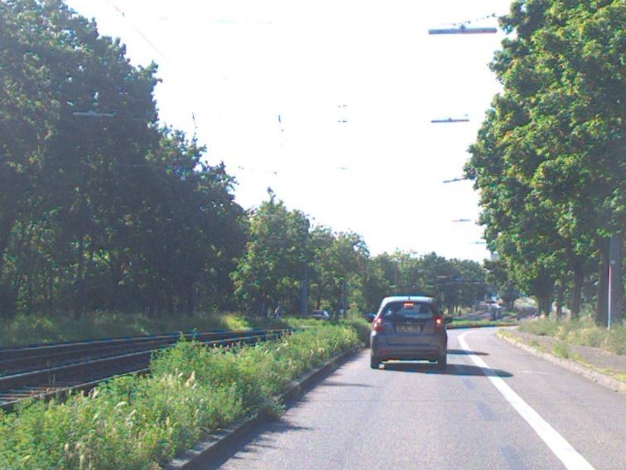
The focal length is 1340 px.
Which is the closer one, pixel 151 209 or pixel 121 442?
pixel 121 442

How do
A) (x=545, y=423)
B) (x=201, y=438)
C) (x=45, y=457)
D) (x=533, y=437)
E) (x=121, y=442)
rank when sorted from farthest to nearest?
(x=545, y=423) > (x=533, y=437) > (x=201, y=438) > (x=121, y=442) > (x=45, y=457)

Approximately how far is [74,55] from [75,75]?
2364 millimetres

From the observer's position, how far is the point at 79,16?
7018 centimetres

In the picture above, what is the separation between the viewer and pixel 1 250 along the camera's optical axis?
71967mm

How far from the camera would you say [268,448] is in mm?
13306

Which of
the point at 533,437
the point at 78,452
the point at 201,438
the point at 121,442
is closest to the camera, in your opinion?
the point at 78,452

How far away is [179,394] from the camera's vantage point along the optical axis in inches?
543

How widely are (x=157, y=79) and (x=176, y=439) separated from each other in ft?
198

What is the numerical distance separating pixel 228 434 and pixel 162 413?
155 cm

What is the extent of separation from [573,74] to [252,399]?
12.9 metres

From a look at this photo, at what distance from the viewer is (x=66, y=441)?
29.3ft

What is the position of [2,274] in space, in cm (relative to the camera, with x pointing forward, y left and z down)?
(7814, 1750, 220)

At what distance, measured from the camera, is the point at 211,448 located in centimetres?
1219

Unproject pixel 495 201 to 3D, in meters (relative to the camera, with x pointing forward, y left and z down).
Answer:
(61.74, -8.46, -1.47)

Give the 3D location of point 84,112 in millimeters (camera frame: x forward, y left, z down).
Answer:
(65184, 10733, -5522)

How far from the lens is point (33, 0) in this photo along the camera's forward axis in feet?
229

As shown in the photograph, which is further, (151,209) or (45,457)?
(151,209)

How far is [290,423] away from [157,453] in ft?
16.5

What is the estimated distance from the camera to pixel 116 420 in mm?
10374

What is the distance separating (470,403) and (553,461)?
6785 mm

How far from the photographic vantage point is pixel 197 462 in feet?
37.3

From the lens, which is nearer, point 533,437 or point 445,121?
point 533,437
